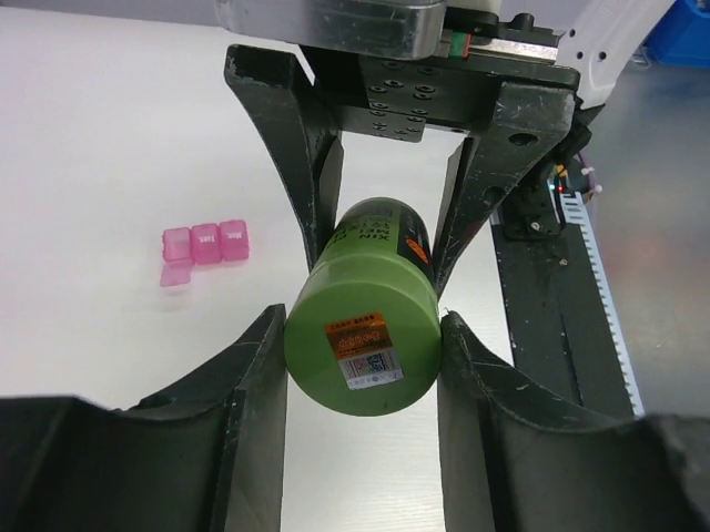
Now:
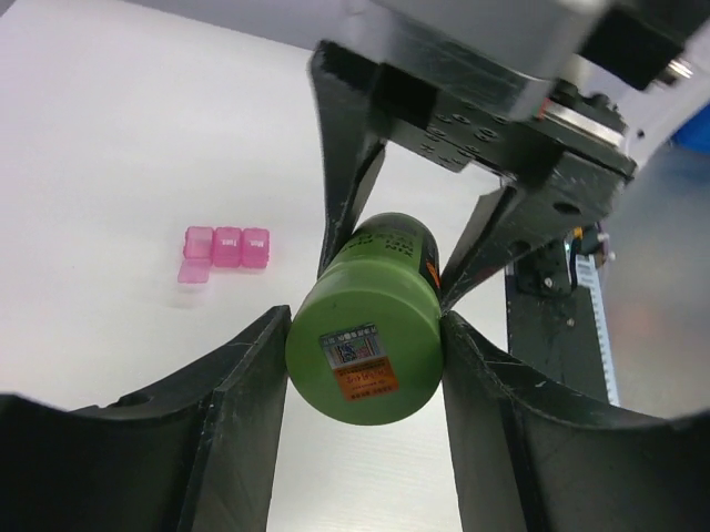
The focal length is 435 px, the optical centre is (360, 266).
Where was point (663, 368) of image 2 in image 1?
[664, 292]
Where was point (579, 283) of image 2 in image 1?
[568, 221]
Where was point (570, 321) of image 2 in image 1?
[563, 261]
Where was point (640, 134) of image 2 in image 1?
[602, 56]
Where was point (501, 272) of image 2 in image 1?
[487, 224]
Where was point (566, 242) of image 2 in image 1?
[549, 182]
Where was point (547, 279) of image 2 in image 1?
[534, 223]
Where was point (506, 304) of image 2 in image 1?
[496, 254]
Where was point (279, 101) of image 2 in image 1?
hidden
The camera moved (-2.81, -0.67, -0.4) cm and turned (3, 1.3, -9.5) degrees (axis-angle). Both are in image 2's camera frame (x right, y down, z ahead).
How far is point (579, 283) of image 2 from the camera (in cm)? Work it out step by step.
Same point in image 1: (568, 221)
Lens distortion: small
Without the rotation = (568, 221) rotated by (-3, -1.3, 9.5) degrees = (558, 278)
Disparity in x = 558 - 579 = -21 px
Pixels from centre = 558 - 360 = 198 px
Depth = (focal length · move right - pixels from centre · move ahead) / disparity = (435 · (-2.81) - 198 · (-0.4)) / (-21) = (-1222.35 - (-79.2)) / (-21) = -1143.15 / (-21) = 54.4 cm
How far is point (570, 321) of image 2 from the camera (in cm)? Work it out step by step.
Same point in image 1: (563, 261)
Lens distortion: small
Without the rotation = (563, 261) rotated by (-3, -1.3, 9.5) degrees = (548, 316)
Disparity in x = 548 - 570 = -22 px
Pixels from centre = 548 - 360 = 188 px
Depth = (focal length · move right - pixels from centre · move ahead) / disparity = (435 · (-2.81) - 188 · (-0.4)) / (-22) = (-1222.35 - (-75.2)) / (-22) = -1147.15 / (-22) = 52.1 cm
